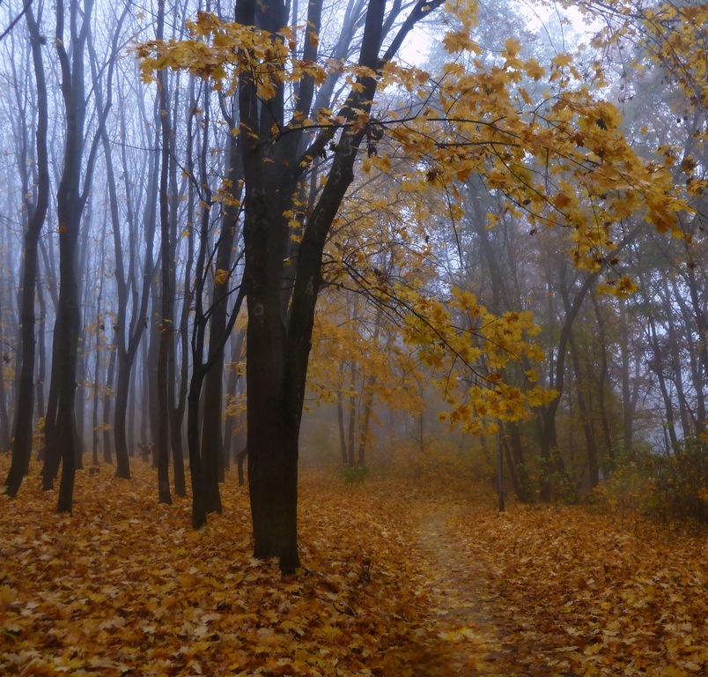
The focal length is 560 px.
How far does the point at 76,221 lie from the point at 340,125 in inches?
259

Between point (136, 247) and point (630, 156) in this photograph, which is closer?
point (630, 156)

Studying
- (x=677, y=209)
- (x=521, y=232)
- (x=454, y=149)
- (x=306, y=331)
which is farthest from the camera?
(x=521, y=232)

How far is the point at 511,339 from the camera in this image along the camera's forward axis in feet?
18.5

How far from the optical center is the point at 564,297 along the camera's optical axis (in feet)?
57.8

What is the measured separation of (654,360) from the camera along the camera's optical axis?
21.2 metres

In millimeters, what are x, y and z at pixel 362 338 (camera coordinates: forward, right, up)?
(15297, 228, -12)

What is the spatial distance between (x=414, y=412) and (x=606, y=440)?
8001 mm

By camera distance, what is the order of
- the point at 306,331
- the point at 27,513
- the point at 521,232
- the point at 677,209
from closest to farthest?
the point at 677,209
the point at 306,331
the point at 27,513
the point at 521,232

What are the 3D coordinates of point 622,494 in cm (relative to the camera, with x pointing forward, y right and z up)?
(1277, 611, -354)

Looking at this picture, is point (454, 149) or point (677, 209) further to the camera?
point (454, 149)

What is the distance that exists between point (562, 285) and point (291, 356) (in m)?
13.8

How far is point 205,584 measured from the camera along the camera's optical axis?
17.4ft

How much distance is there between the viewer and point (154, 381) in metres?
19.2

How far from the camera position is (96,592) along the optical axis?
4.83 meters

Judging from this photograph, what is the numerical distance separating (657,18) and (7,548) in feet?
30.2

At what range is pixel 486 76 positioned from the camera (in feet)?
15.0

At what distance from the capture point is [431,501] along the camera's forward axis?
19.7 meters

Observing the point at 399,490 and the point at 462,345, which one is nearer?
the point at 462,345

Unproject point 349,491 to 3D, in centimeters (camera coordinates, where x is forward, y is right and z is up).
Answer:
(1833, -16, -500)

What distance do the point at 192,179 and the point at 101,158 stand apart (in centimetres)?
1666

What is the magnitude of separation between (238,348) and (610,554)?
45.8ft

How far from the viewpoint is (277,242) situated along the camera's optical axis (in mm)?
6578
